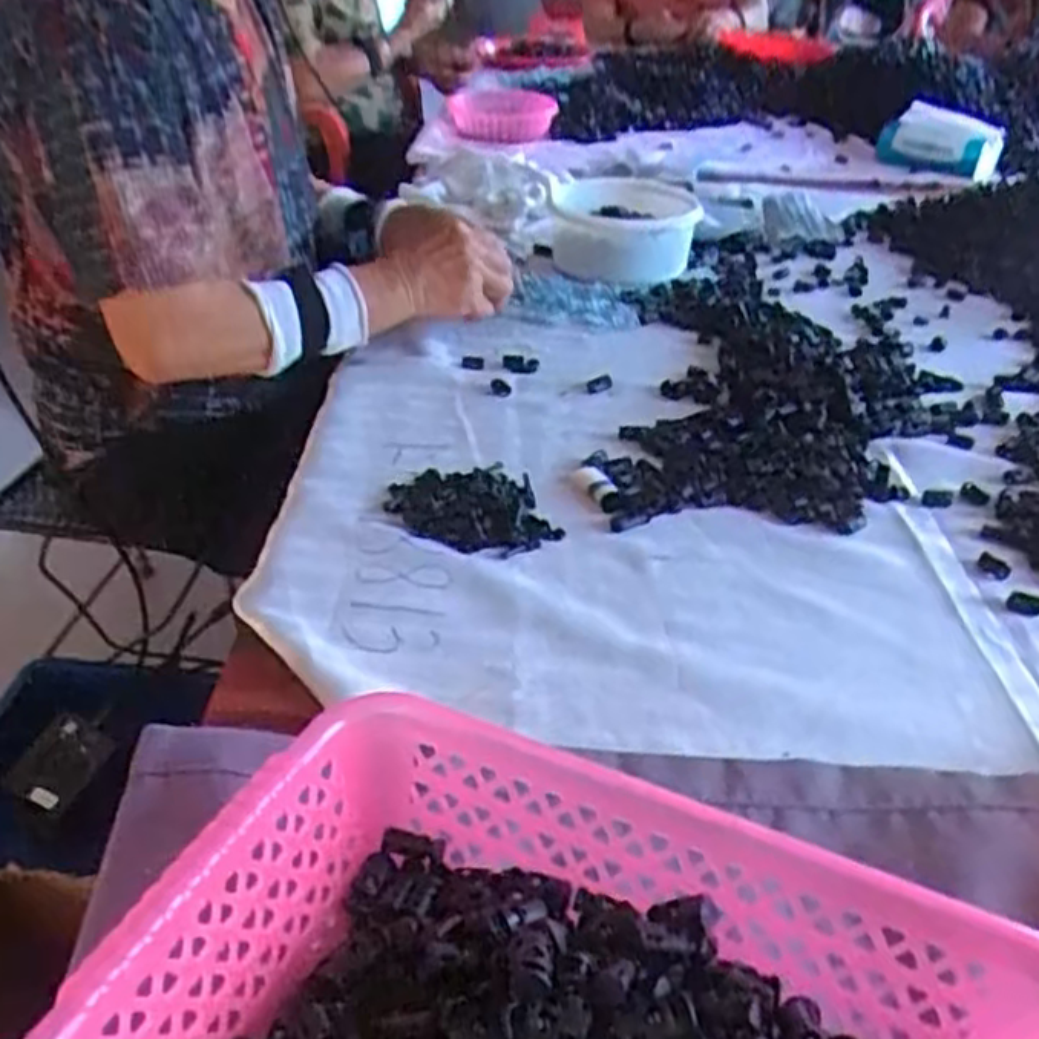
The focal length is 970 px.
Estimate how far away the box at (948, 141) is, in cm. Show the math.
Edges: (884, 126), (998, 162)
True size: about 17.8 cm
Size in the image = sqrt((998 - 884)^2 + (162 - 126)^2) = 120 px
Distance = focal length * true size / size in the image = 970 * 17.8 / 120 = 143.9 cm
